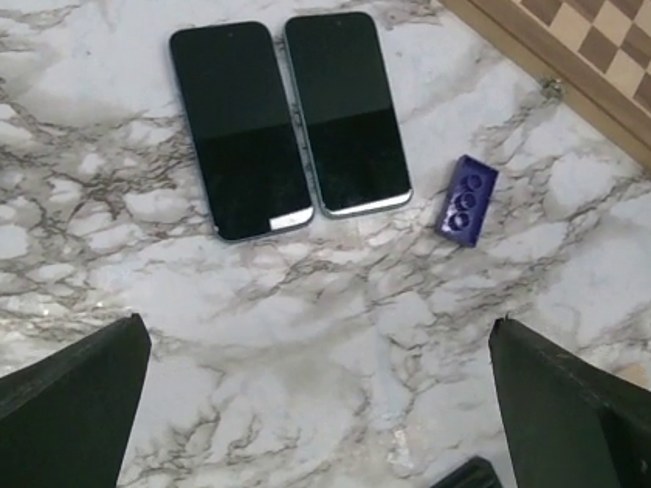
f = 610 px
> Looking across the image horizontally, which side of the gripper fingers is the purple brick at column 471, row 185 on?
Right.
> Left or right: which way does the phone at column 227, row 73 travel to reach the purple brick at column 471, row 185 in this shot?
Right.
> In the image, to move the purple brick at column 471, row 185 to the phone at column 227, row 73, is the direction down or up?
Up.
